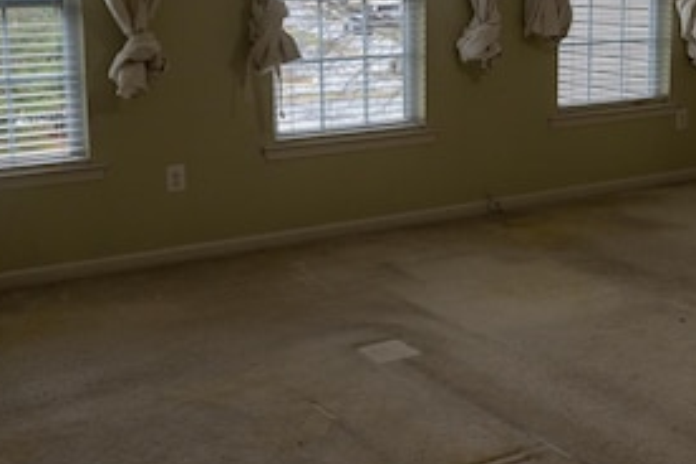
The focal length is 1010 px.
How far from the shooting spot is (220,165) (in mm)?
4788

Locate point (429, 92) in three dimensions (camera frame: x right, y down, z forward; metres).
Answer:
(0.43, -0.74, 5.28)

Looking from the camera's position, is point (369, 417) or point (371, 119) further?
point (371, 119)

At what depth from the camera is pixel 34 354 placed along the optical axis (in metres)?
3.71

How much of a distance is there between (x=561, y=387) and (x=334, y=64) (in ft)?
7.41

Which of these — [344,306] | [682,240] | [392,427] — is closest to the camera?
[392,427]

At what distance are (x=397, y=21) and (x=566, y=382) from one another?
2.40 metres

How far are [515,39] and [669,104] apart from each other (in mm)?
1293

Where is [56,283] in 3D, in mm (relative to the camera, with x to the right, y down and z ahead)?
(-1261, 215, 4471)

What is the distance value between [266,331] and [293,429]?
825 millimetres

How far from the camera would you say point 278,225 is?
501cm

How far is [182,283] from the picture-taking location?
4465 millimetres

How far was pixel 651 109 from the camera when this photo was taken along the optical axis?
6.10 meters

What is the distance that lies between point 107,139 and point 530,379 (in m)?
2.18

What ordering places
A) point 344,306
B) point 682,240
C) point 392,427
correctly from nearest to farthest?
1. point 392,427
2. point 344,306
3. point 682,240

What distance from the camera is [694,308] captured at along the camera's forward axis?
405 centimetres

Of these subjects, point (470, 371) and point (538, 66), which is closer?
point (470, 371)

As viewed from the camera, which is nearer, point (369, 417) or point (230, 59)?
point (369, 417)

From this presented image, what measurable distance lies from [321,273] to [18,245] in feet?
4.30

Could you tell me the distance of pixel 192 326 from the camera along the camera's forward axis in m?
3.95

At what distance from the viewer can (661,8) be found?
598 cm

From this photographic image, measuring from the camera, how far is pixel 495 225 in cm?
534

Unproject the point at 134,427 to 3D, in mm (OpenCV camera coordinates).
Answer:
(-639, 578, 3146)
